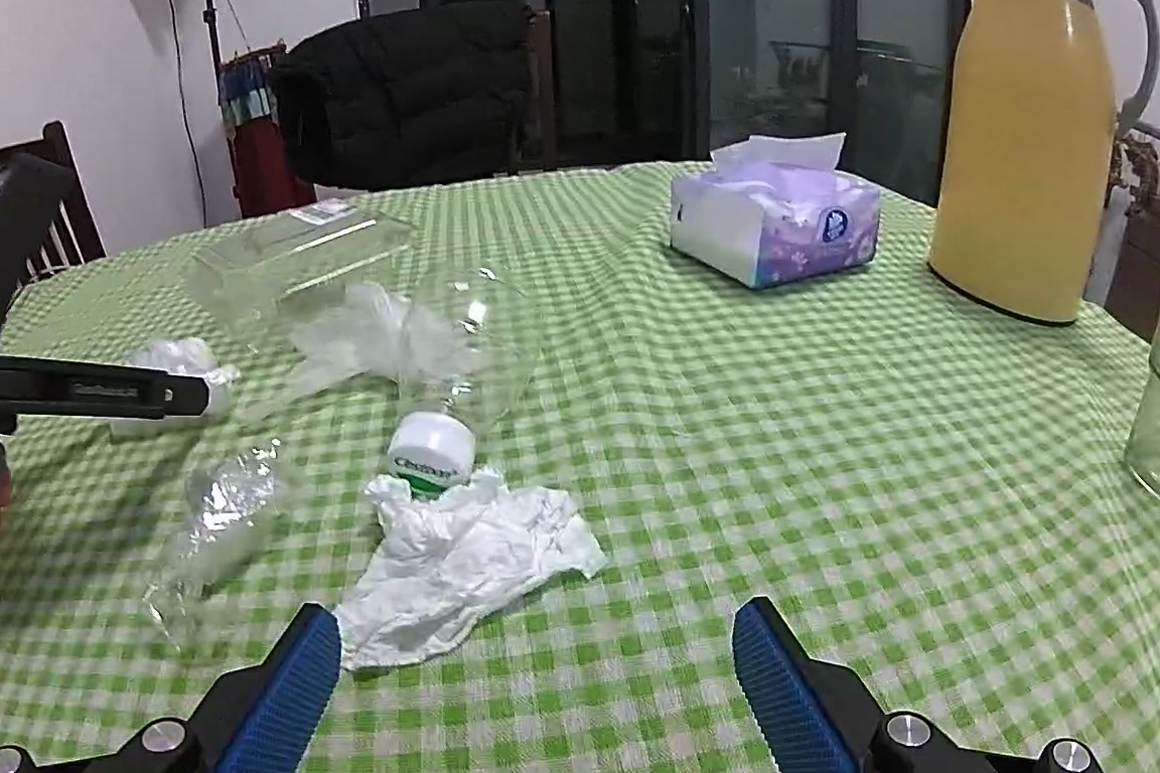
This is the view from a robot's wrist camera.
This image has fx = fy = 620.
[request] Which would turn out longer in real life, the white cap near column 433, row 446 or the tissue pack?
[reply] tissue pack
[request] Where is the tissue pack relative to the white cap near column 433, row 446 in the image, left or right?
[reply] right
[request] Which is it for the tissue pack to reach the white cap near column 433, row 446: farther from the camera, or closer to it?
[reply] closer
